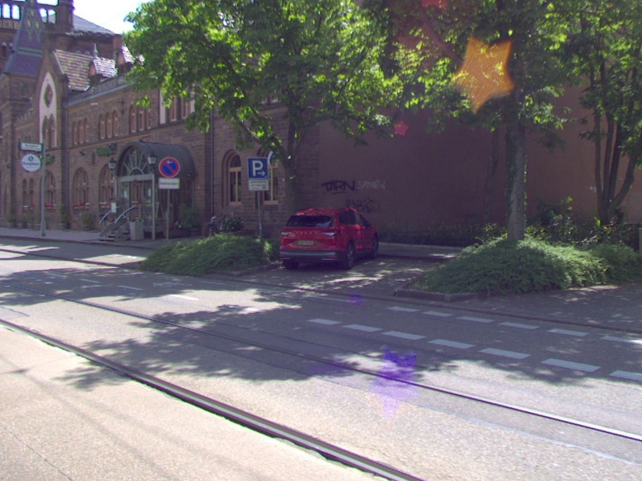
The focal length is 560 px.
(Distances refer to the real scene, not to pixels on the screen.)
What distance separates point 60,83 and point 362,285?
3320 cm

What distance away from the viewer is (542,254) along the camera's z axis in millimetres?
10732

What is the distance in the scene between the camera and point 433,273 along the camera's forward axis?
40.4 ft

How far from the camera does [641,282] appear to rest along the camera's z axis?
10.7m

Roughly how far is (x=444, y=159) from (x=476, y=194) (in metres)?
2.23

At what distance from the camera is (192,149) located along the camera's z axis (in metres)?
26.4

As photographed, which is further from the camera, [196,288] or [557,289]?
[196,288]

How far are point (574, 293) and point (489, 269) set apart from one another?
1.54 metres

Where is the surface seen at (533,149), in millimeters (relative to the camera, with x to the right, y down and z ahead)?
(9860, -4056, 25044)

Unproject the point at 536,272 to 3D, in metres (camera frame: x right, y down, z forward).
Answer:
(4.00, 0.58, 10.14)

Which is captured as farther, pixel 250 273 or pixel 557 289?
pixel 250 273

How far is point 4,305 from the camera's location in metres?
10.1

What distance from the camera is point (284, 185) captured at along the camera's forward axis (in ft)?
73.5

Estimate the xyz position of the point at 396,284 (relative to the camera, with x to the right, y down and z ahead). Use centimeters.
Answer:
(159, 90, 1174)

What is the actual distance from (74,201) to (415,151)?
24926 millimetres

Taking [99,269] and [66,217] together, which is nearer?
[99,269]

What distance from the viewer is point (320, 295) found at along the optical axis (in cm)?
1123

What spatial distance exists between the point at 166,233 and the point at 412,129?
1146 cm

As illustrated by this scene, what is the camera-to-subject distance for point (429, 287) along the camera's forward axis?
10095 mm

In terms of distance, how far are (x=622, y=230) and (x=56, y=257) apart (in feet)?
64.2

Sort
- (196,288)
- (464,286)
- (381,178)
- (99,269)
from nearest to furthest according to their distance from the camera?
1. (464,286)
2. (196,288)
3. (99,269)
4. (381,178)

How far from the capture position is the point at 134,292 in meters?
11.2

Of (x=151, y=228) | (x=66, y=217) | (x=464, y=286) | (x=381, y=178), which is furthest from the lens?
(x=66, y=217)
